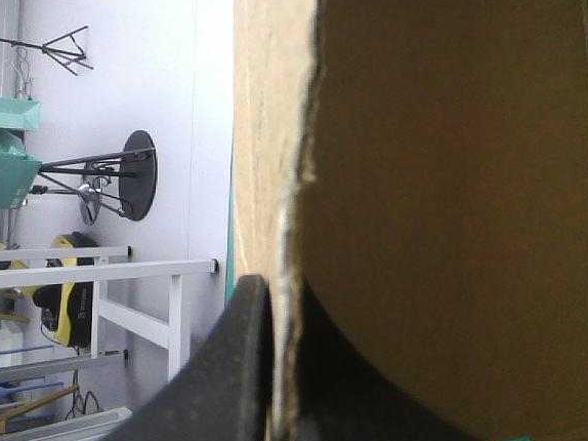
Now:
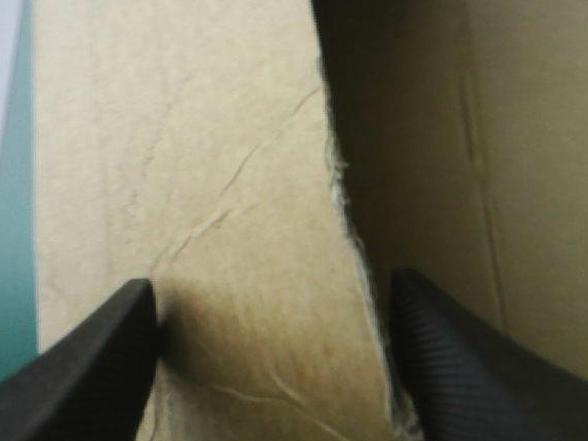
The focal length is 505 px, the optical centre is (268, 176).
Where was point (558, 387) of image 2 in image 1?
on the gripper
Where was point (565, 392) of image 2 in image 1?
on the gripper
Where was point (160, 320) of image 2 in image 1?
on the gripper
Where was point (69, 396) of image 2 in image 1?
on the gripper
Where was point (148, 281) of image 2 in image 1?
on the gripper
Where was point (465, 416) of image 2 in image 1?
on the gripper
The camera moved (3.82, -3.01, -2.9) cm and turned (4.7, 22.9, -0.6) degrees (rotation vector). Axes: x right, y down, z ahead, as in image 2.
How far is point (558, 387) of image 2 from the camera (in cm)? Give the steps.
Same point in image 1: it moves with the camera, so can't triangulate
Depth ≈ 7.0 cm
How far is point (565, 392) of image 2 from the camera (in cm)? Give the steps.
Same point in image 1: it moves with the camera, so can't triangulate
Depth ≈ 6.9 cm
